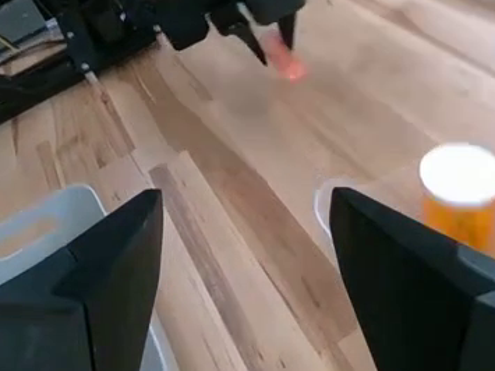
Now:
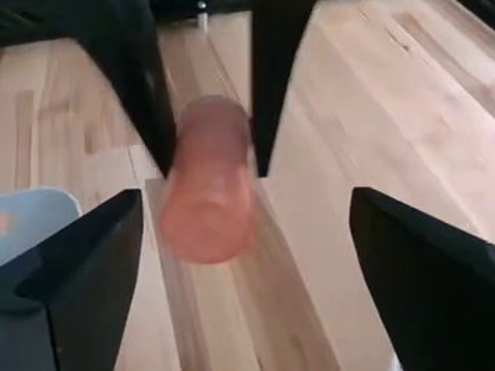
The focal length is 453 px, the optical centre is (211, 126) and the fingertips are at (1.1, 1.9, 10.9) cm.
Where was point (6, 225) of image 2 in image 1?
[51, 224]
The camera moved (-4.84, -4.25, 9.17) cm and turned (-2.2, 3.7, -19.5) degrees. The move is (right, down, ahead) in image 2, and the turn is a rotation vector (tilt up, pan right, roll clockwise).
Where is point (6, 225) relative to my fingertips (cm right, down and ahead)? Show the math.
Match in image 1: (51, 224)
Lens distortion: small
Without the rotation = (51, 224) rotated by (2.2, -3.7, 19.5) degrees = (-3, 144)
Parallax in y = 144 - 225 = -81 px
Pixels from centre = 144 - 126 = 18 px
Depth = (focal length * move down - pixels from centre * move ahead) / parallax = (453 * (-4.25) - 18 * 9.17) / (-81) = (-1925.25 - 165.06) / (-81) = -2090.31 / (-81) = 25.8 cm
Right of the camera = (x - centre x) * depth / focal length = (6 - 211) * 25.8 / 453 = -11.7 cm
Down from the camera = (y - centre y) * depth / focal length = (225 - 126) * 25.8 / 453 = 5.6 cm
From the fingertips = (right, down, depth) - fingertips = (-11.7, 5.6, 25.8) - (1.1, 1.9, 10.9) = (-12.8, 3.7, 14.9) cm
Between the fingers? no
